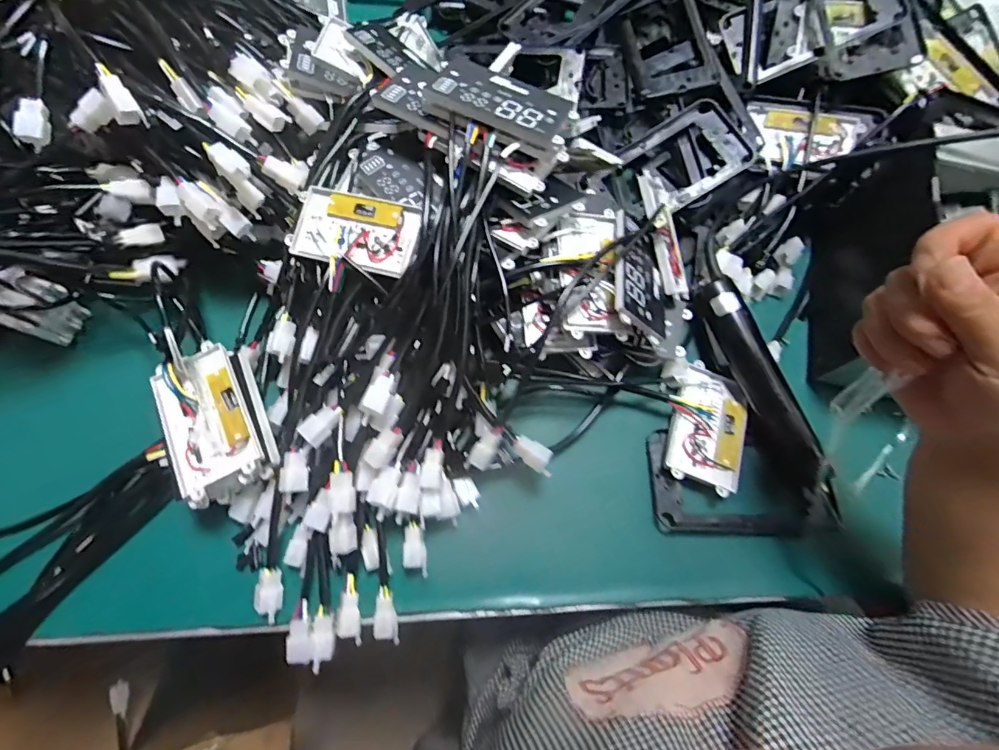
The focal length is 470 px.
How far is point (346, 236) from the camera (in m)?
0.386
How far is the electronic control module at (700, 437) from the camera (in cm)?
42.4
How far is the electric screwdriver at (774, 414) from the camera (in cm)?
41.5
